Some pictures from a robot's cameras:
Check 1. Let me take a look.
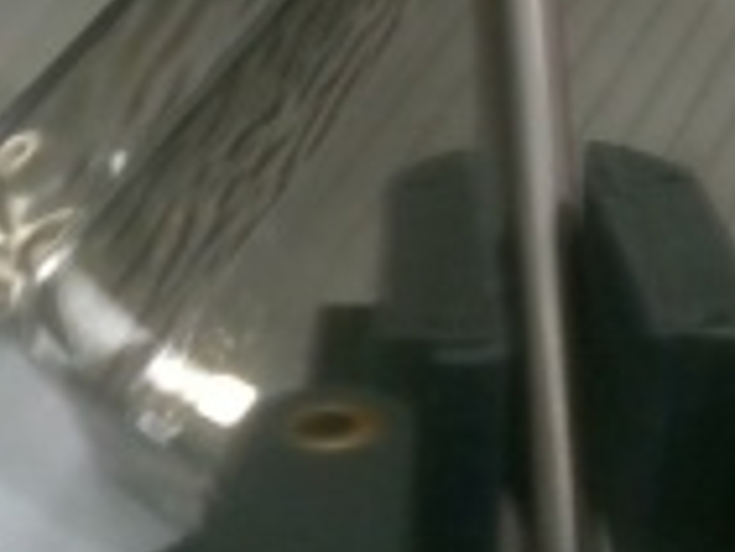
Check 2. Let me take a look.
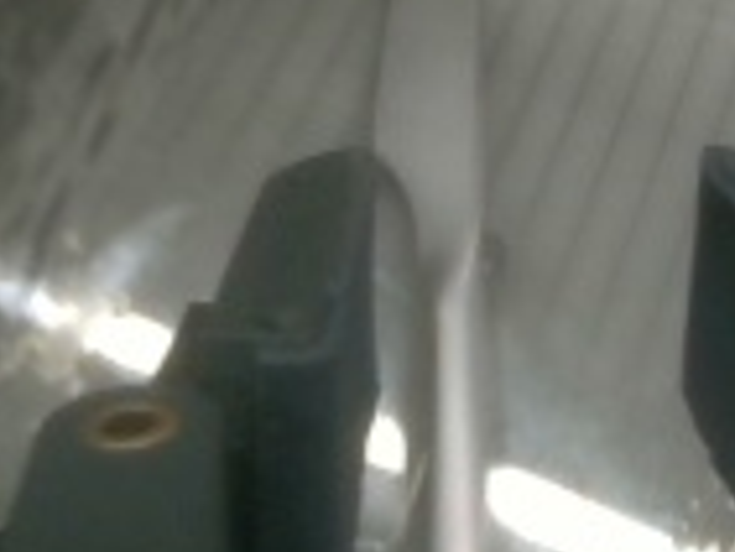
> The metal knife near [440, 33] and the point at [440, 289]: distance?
It comes to 5.9 centimeters.
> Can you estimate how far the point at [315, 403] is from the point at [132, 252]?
Approximately 15.7 centimeters.
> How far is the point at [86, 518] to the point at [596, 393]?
Estimated: 17.2 centimeters.
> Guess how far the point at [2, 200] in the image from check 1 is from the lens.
19.1 centimeters or so.
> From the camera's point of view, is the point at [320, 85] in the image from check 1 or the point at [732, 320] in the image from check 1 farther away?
Farther: the point at [320, 85] in the image from check 1
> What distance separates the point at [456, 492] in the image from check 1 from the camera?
Roughly 7.7 centimeters from the viewpoint.
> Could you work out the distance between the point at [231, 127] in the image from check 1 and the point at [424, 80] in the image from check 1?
The distance is about 8.4 centimeters.
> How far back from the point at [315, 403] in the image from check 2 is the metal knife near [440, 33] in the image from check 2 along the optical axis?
By about 17.0 centimeters.
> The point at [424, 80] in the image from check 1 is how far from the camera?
Depth: 27.8 centimeters.
